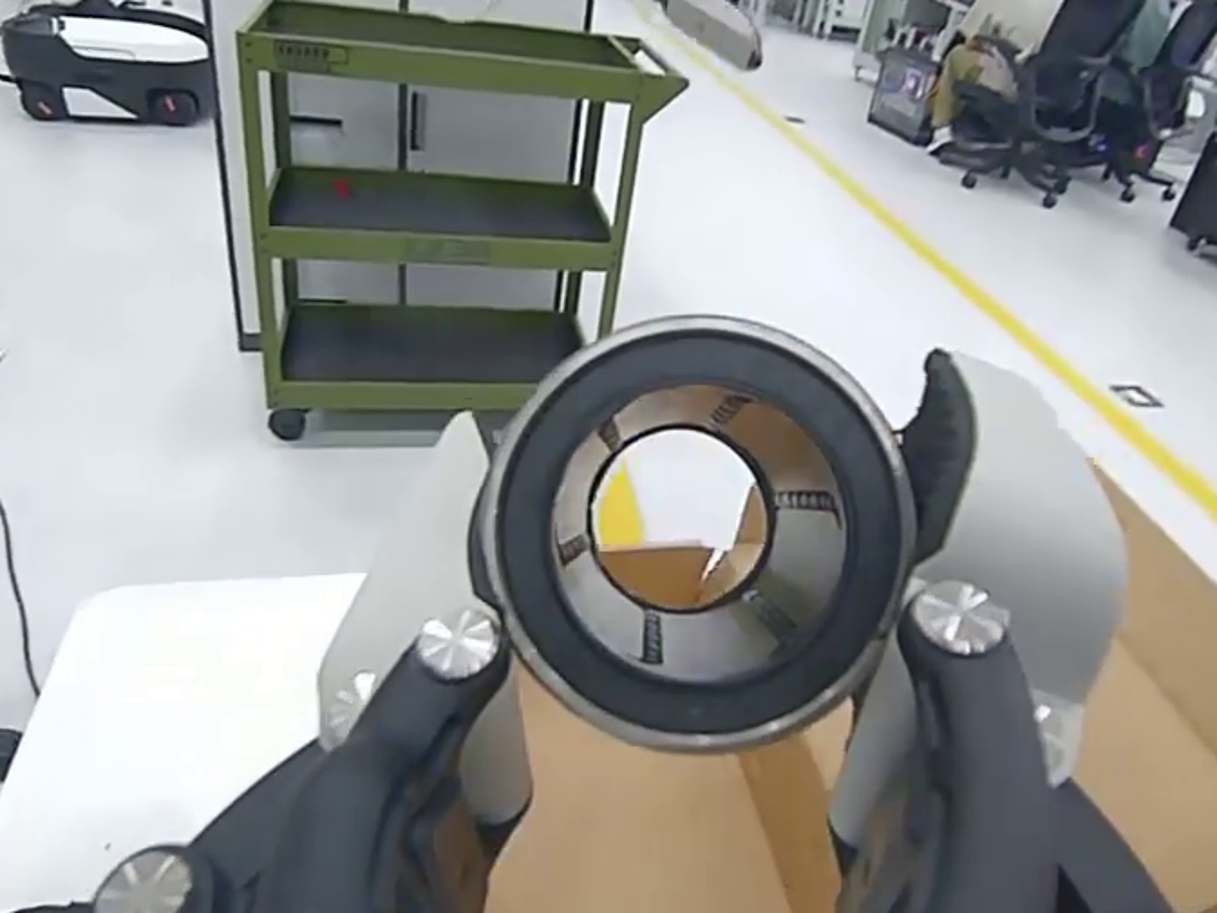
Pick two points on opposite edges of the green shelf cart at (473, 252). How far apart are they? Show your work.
Real size ~ 67.8 cm
Endpoints: (459, 23), (483, 409)
Size in pixels = sqrt((483 - 459)**2 + (409 - 23)**2) = 387 px
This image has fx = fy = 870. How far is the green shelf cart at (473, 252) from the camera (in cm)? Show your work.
Distance = focal length * real size / size in pixels = 870 * 67.8 / 387 = 152.4 cm
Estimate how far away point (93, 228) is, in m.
2.187
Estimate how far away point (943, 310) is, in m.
2.449
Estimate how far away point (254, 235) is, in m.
1.399
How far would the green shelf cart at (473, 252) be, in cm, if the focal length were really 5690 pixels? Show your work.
Distance = focal length * real size / size in pixels = 5690 * 67.8 / 387 = 996.9 cm
